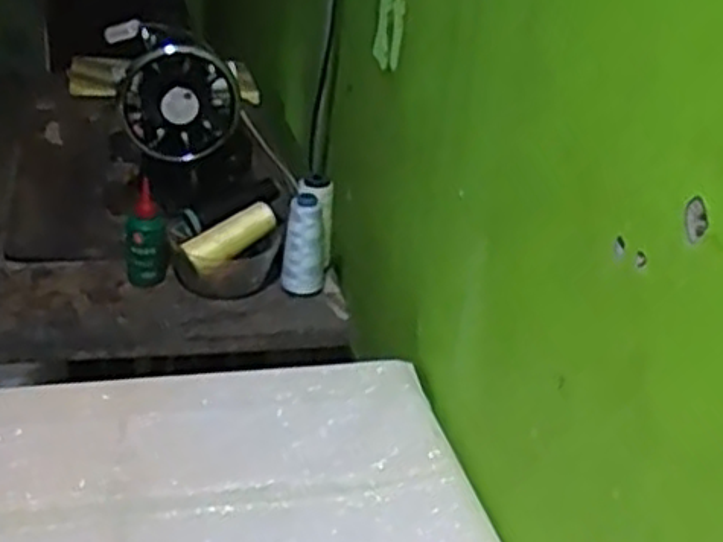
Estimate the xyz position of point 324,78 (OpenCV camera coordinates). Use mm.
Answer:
(-44, -231, 1116)

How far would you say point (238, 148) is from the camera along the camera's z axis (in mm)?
1087

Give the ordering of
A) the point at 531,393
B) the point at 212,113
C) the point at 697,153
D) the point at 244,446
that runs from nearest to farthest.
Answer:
the point at 697,153, the point at 531,393, the point at 244,446, the point at 212,113

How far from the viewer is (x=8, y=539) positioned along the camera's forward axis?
0.71m

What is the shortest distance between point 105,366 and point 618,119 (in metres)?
0.58

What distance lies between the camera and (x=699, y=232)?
1.580 ft

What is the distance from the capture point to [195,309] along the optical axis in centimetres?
98.9

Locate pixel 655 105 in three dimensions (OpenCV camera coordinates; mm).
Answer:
(157, -89, 504)

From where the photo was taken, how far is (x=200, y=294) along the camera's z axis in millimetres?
996

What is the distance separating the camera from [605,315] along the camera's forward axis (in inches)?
22.65

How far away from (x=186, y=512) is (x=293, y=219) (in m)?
0.34

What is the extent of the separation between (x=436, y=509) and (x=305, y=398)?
16.8 cm

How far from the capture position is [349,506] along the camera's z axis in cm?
76.6

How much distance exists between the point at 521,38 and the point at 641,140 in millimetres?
183

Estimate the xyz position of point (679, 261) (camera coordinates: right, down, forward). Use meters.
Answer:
(0.167, -0.005, 0.499)

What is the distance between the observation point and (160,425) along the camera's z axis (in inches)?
32.14

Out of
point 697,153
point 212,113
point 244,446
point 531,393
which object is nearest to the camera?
point 697,153

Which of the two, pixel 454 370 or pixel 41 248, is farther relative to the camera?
pixel 41 248

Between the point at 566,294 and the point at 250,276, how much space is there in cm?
45.7

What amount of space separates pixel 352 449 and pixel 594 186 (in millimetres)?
344

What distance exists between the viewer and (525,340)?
2.265ft

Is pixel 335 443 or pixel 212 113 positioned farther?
pixel 212 113

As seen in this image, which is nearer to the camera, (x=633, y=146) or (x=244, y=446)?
(x=633, y=146)
